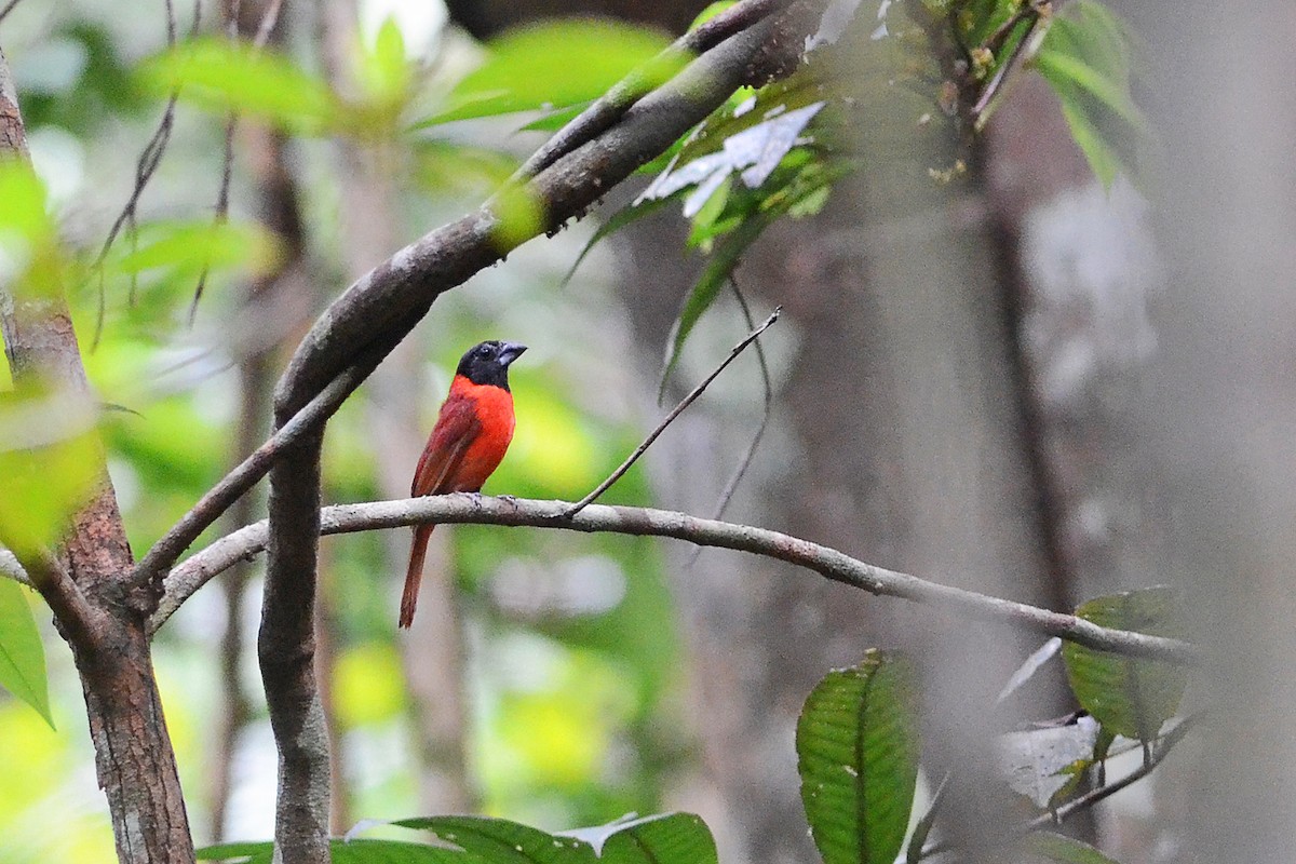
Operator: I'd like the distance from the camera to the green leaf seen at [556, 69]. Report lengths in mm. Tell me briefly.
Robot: The green leaf seen at [556, 69] sits 1001mm from the camera.
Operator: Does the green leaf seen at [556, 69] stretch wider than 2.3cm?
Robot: Yes
